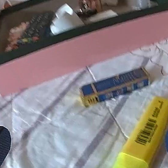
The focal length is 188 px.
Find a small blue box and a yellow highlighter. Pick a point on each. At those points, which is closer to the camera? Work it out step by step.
Small blue box: pixel (114, 86), depth ≈ 19.8 cm
Yellow highlighter: pixel (140, 144), depth ≈ 13.8 cm
Comparison: 13.8 < 19.8
Closer to the camera: yellow highlighter
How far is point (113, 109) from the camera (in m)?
0.191
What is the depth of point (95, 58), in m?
0.249
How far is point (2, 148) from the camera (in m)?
0.093
